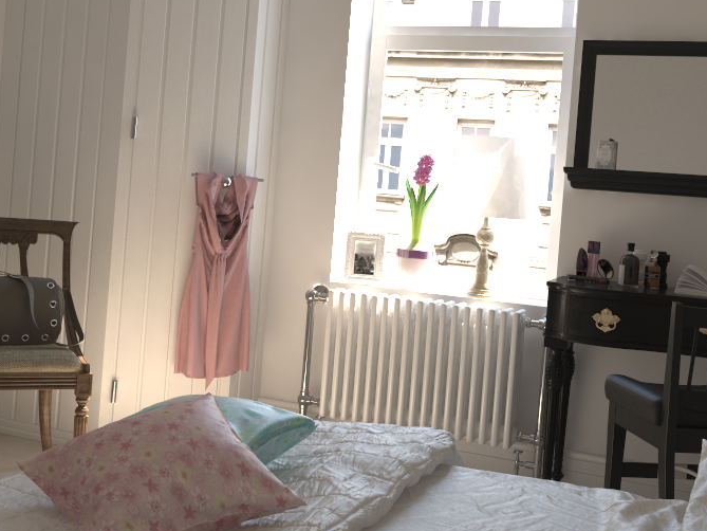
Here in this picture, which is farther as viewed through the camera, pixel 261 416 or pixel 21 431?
pixel 21 431

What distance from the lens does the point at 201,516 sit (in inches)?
60.3

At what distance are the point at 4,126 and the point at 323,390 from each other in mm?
1695

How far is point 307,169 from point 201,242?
0.61m

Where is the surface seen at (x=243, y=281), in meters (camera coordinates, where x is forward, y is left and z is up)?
(3.82, 0.45, -0.07)

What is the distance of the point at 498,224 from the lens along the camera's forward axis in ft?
13.0

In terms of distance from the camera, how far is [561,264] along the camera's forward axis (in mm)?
3632

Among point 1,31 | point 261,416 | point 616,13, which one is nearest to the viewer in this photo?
point 261,416

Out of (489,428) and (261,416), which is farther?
(489,428)

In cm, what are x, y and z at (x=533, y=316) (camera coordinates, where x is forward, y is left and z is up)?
(368, -70, -20)

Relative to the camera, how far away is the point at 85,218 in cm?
366

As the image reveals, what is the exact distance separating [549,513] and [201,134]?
2.31 metres

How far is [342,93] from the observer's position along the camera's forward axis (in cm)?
393

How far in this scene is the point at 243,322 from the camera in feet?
12.6

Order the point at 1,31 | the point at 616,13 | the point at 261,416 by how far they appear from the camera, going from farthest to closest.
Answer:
the point at 1,31 → the point at 616,13 → the point at 261,416

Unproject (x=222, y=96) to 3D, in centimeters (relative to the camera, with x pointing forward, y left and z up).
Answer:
(372, 53, 68)

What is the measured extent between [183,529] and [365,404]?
231 cm

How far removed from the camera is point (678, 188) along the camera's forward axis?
3.43 m

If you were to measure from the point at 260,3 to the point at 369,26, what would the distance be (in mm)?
578

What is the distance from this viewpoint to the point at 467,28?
13.1ft

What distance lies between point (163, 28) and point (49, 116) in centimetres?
59

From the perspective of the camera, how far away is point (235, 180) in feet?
12.3

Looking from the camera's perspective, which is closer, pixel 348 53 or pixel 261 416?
pixel 261 416
